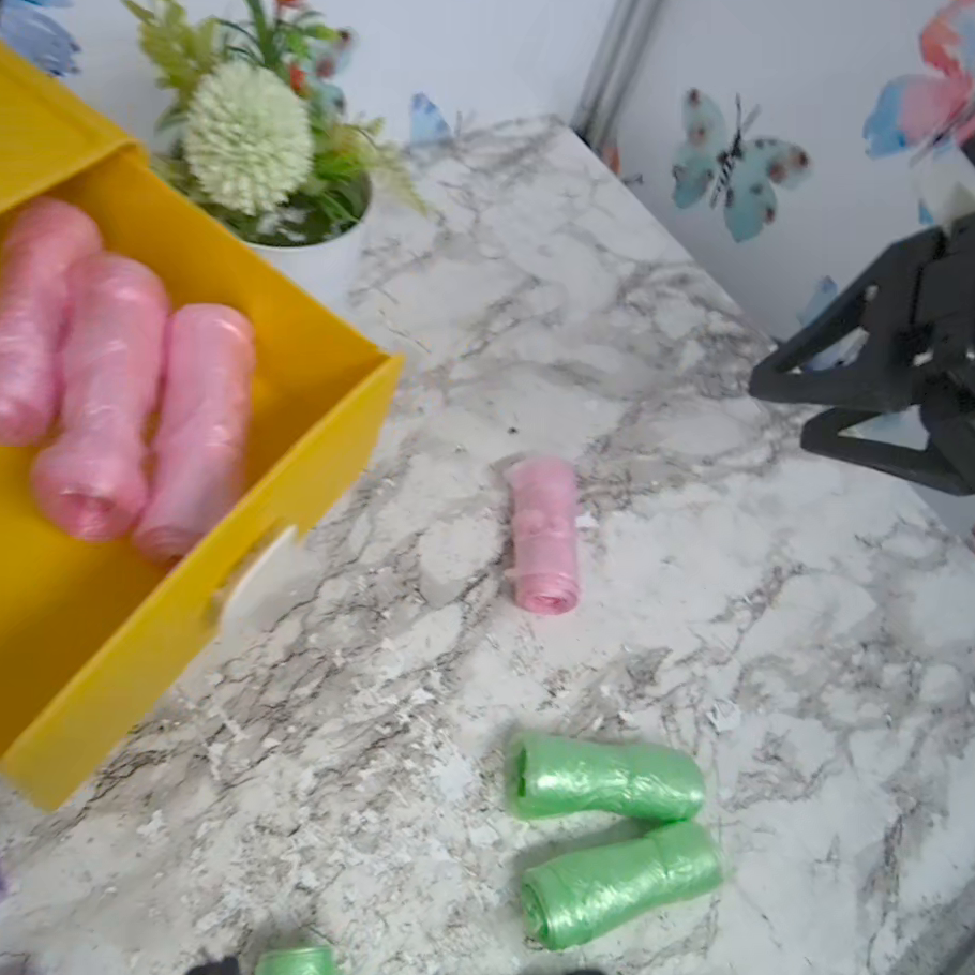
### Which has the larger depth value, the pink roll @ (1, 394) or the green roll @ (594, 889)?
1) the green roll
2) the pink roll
1) the green roll

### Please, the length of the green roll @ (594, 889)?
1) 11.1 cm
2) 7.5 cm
1) 11.1 cm

